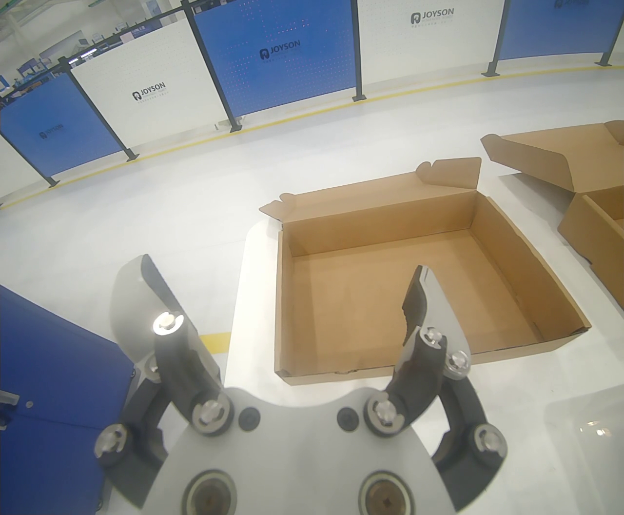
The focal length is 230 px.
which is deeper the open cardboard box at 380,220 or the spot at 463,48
That would be the spot at 463,48.
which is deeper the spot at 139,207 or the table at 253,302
That would be the spot at 139,207.
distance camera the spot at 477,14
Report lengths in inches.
It's 79.6 in away.
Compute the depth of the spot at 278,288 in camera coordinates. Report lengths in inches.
It's about 11.7 in away.
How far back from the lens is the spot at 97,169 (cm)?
Roughly 308.5 cm.
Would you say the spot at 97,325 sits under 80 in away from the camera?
Yes
